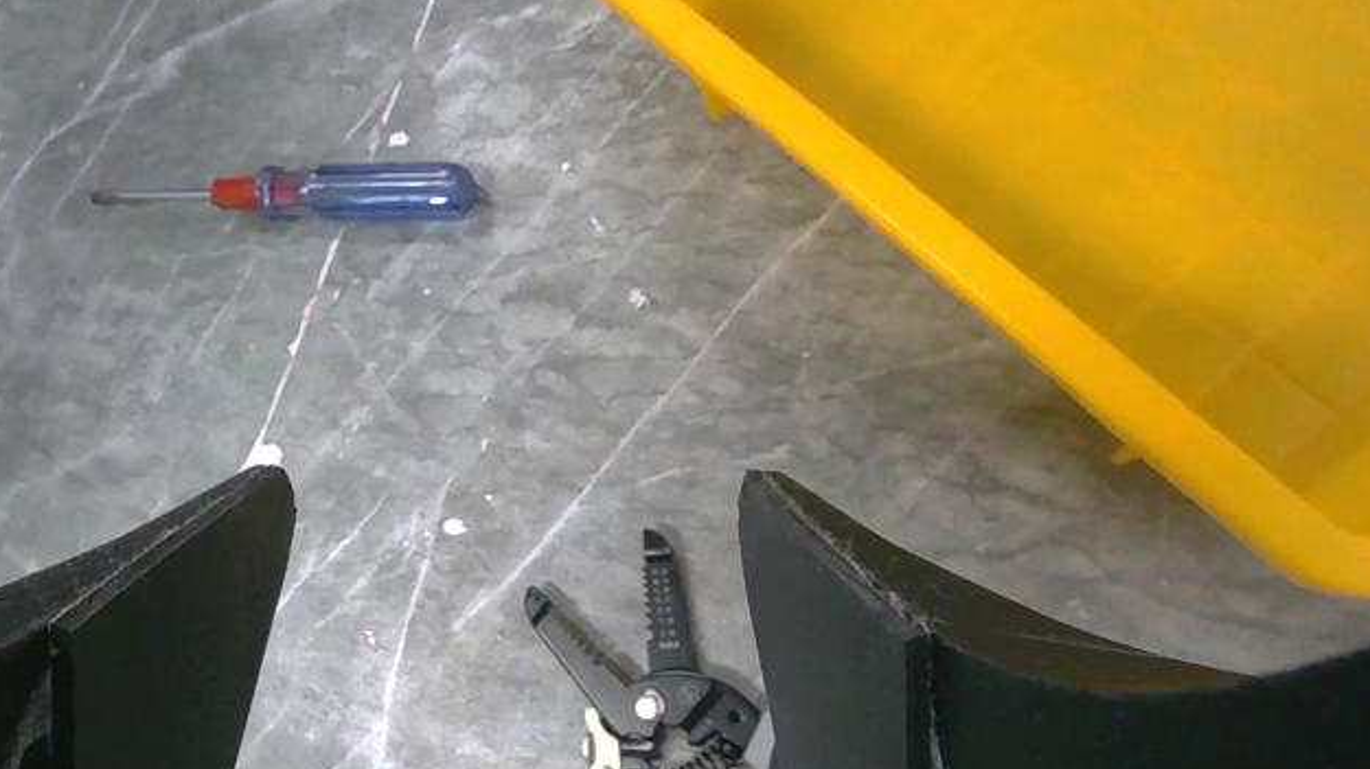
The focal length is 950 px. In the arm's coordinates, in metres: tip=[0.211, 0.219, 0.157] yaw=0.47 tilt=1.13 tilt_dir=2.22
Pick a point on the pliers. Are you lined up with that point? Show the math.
Pliers: pixel (678, 702)
Where the gripper would land, going straight down: (712, 538)
Error right in the image ≈ -0.010 m
Error up in the image ≈ -0.046 m
Image right, in the arm's axes = (cos(yaw), sin(yaw)) = (cos(0.47), sin(0.47)) = (0.892, 0.453)
Image up, in the arm's axes = (-sin(yaw), cos(yaw)) = (-0.453, 0.892)
Move = error right × image right + error up × image up = -0.010 × (0.892, 0.453) + (-0.046) × (-0.453, 0.892) = (0.012, -0.046) m
Goal = tip + move = (0.211, 0.219) + (0.012, -0.046) = (0.223, 0.173) m
Length of the move = √(0.012² + (-0.046)²) = 0.048 m
Lined up (within 0.02 m)? 0.048 ≥ 0.02, so no
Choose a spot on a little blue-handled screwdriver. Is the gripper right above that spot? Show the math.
Little blue-handled screwdriver: pixel (343, 189)
Where the gripper would land, going straight down: (712, 538)
Error right in the image ≈ -0.120 m
Error up in the image ≈ 0.121 m
Image right, in the arm's axes = (cos(yaw), sin(yaw)) = (cos(0.47), sin(0.47)) = (0.892, 0.453)
Image up, in the arm's axes = (-sin(yaw), cos(yaw)) = (-0.453, 0.892)
Move = error right × image right + error up × image up = -0.120 × (0.892, 0.453) + 0.121 × (-0.453, 0.892) = (-0.162, 0.054) m
Goal = tip + move = (0.211, 0.219) + (-0.162, 0.054) = (0.049, 0.273) m
Length of the move = √((-0.162)² + 0.054²) = 0.171 m
Lined up (within 0.02 m)? 0.171 ≥ 0.02, so no
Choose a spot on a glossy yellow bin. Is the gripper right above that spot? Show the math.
Glossy yellow bin: pixel (1103, 55)
Where the gripper would land, going straight down: (712, 538)
Error right in the image ≈ 0.118 m
Error up in the image ≈ 0.133 m
Image right, in the arm's axes = (cos(yaw), sin(yaw)) = (cos(0.47), sin(0.47)) = (0.892, 0.453)
Image up, in the arm's axes = (-sin(yaw), cos(yaw)) = (-0.453, 0.892)
Move = error right × image right + error up × image up = 0.118 × (0.892, 0.453) + 0.133 × (-0.453, 0.892) = (0.045, 0.172) m
Goal = tip + move = (0.211, 0.219) + (0.045, 0.172) = (0.256, 0.391) m
Length of the move = √(0.045² + 0.172²) = 0.178 m
Lined up (within 0.02 m)? 0.178 ≥ 0.02, so no
